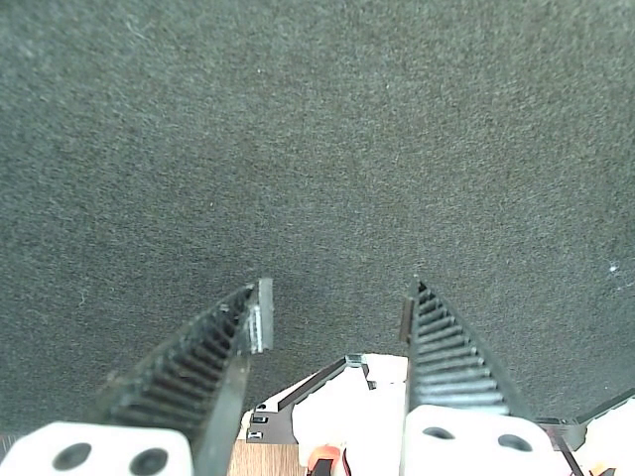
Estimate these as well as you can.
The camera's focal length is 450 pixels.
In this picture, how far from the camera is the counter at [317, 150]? 0.175 m.
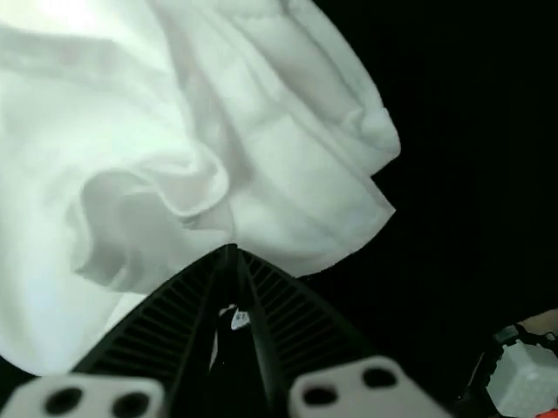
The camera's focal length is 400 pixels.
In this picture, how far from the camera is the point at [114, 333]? 0.099 m.
